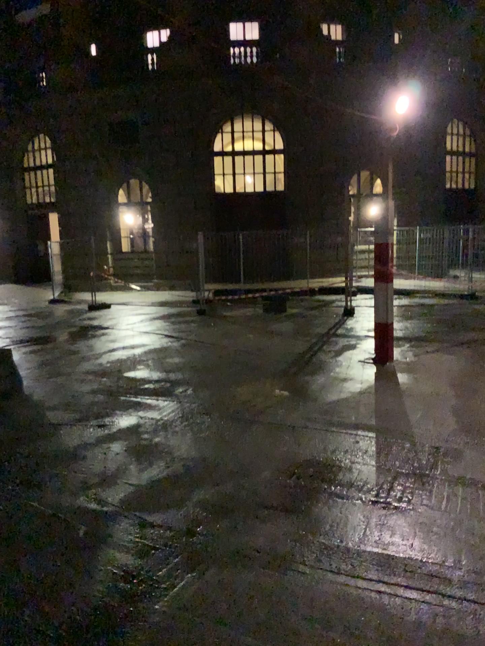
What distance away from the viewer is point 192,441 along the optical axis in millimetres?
4109

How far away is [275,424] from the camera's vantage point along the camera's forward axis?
4.47 meters

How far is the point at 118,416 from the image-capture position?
471cm

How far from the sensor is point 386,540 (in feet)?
8.72

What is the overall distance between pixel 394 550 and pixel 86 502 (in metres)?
1.72

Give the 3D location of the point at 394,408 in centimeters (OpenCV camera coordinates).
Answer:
(135, 82, 477)

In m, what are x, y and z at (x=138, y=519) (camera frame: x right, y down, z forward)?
(-0.55, 1.10, 2.90)

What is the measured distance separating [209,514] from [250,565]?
1.73 feet

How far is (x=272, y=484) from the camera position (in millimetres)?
3332

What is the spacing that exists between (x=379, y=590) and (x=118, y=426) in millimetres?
2717

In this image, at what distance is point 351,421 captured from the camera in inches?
176

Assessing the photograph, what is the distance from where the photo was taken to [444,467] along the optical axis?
3.53 meters

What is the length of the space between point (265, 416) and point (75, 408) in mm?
1747

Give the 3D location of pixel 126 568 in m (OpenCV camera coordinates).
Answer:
(-0.52, 1.15, 2.45)

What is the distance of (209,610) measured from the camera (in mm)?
2152

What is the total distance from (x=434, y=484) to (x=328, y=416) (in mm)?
1419

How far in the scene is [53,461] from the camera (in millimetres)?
3744
